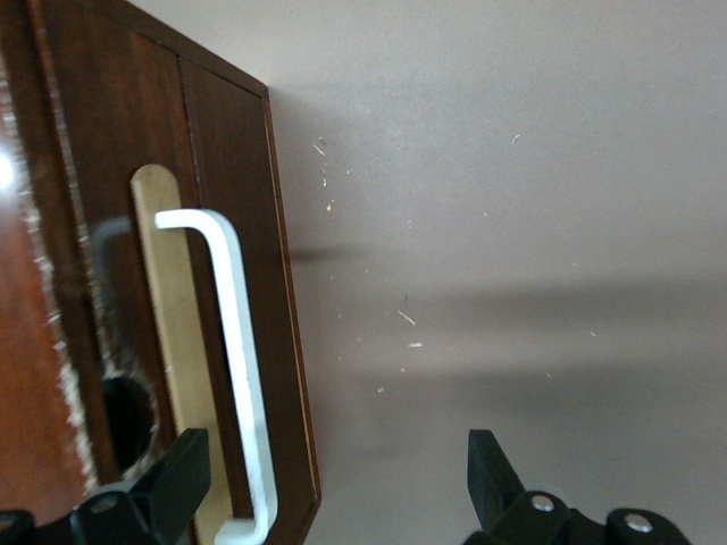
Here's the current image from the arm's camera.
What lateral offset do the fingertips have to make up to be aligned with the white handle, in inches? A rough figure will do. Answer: left: 2
